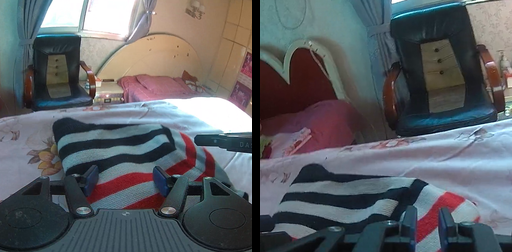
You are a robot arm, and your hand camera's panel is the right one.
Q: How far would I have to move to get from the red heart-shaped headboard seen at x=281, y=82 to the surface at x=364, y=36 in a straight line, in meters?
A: 0.721 meters
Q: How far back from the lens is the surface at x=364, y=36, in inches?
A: Its depth is about 61.3 inches.
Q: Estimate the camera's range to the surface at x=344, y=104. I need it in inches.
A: About 67.2 inches.
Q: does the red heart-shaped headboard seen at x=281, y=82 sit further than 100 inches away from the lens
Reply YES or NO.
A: NO
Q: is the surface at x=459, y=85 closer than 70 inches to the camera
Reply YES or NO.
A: YES
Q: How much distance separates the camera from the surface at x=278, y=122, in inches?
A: Around 68.6 inches.
